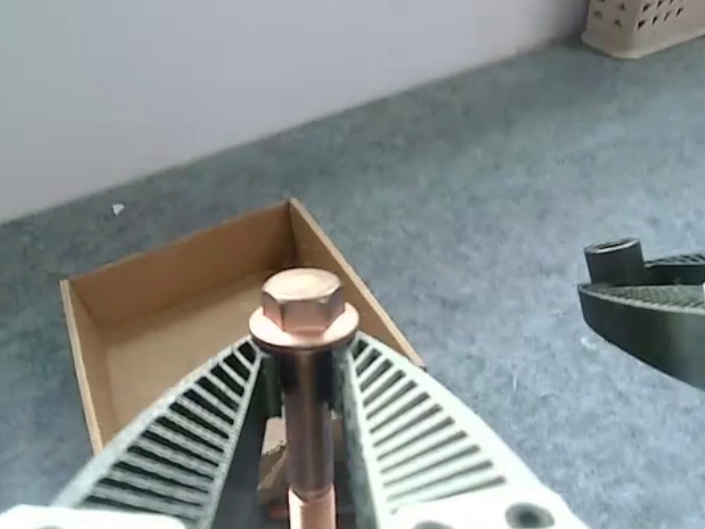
Comparing how far the point at (447, 129) and the point at (404, 403) are from the camera, the nearer is the point at (404, 403).
Comparing how far the copper bolt near (304, 309) and the point at (194, 174) are from the camera, the nearer is the copper bolt near (304, 309).
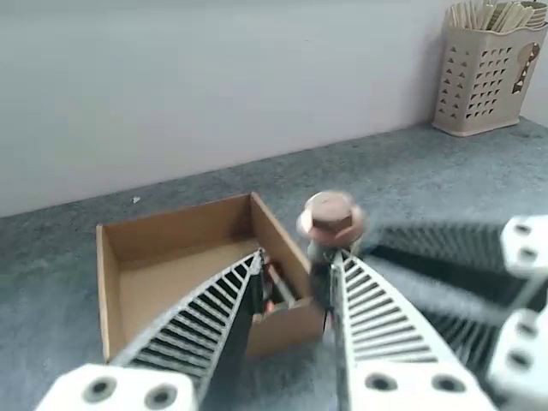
Comparing how far the beige holder near (486, 74) and the point at (340, 302) are from the camera, the nearer is the point at (340, 302).
Comparing how far the point at (311, 129) and the point at (18, 365) are from the camera, the nearer is the point at (18, 365).
